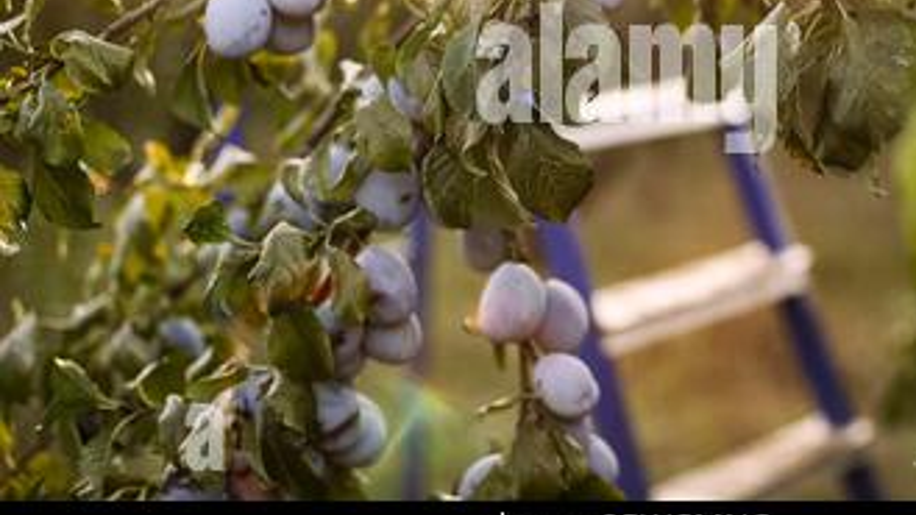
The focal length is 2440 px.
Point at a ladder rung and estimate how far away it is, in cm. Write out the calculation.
Location: (697, 296)
Opposite edges: (597, 324), (808, 260)
Size in pixels = sqrt((808 - 597)**2 + (324 - 260)**2) = 220 px
Real size ~ 35.1 cm
Distance = focal length * real size / size in pixels = 2440 * 35.1 / 220 = 389.3 cm
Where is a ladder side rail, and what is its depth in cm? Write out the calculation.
Location: (803, 318)
Opposite edges: (739, 154), (870, 499)
Size in pixels = sqrt((870 - 739)**2 + (499 - 154)**2) = 369 px
Real size ~ 61.5 cm
Distance = focal length * real size / size in pixels = 2440 * 61.5 / 369 = 406.7 cm
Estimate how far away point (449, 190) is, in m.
1.99
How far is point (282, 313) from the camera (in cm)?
209.2
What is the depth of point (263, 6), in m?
2.18
